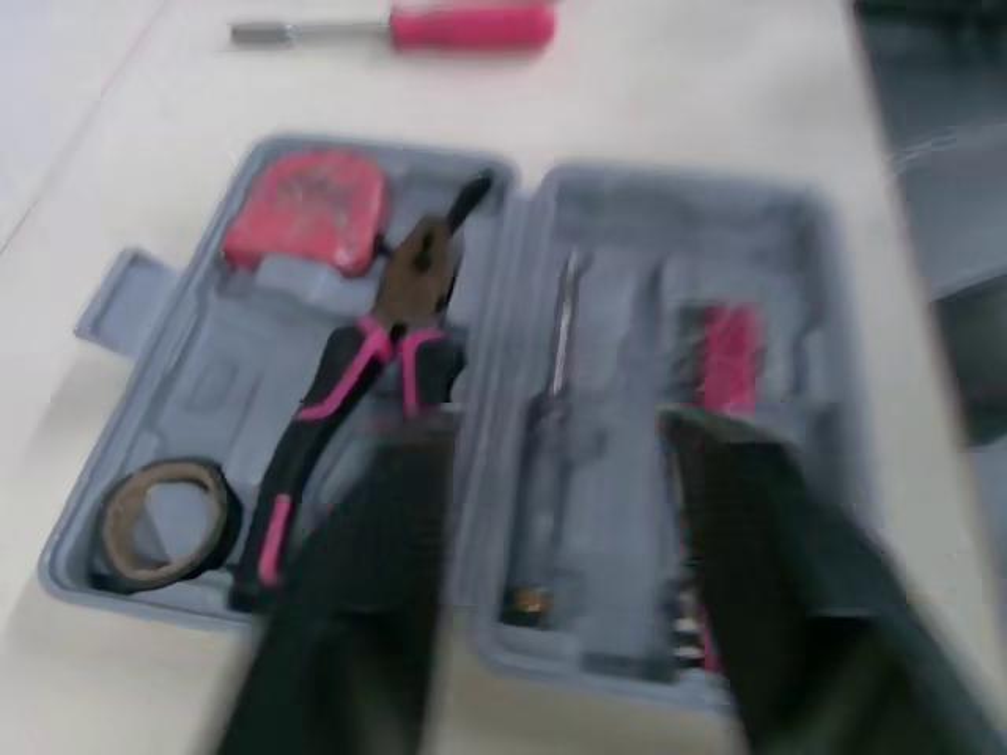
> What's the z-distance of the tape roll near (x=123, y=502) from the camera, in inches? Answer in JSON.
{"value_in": 7.8}
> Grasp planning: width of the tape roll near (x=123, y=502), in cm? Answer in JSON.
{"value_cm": 4.5}
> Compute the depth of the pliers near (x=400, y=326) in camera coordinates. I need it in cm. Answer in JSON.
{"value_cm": 22.9}
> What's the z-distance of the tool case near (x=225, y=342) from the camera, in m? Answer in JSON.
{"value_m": 0.232}
